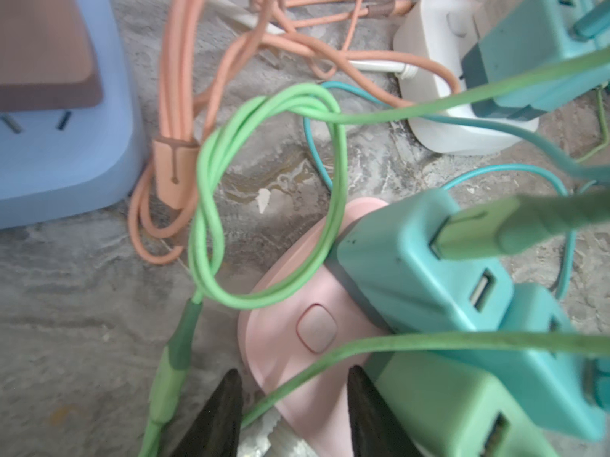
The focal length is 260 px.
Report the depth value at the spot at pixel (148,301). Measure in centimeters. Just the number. 10.8
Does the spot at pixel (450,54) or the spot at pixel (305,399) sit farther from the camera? spot at pixel (450,54)
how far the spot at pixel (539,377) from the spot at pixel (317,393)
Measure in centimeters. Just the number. 7.0
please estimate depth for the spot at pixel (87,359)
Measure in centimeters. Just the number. 9.7
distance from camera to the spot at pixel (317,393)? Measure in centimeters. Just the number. 10.1
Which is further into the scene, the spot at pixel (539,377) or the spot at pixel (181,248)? spot at pixel (181,248)
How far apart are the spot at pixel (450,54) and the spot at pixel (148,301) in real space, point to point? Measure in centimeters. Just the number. 21.4
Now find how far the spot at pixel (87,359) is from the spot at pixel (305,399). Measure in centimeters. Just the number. 8.8
